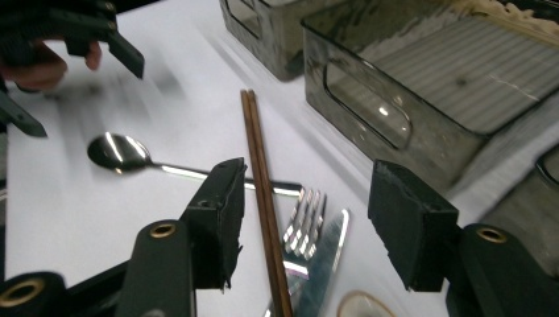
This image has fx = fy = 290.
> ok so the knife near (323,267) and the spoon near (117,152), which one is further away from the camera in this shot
The spoon.
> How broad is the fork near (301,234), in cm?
About 2.3 centimeters.
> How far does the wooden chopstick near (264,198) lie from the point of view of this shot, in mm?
About 203 millimeters.
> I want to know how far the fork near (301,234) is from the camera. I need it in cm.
About 19.0 centimeters.
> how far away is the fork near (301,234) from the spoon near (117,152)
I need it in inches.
About 6.6 inches.
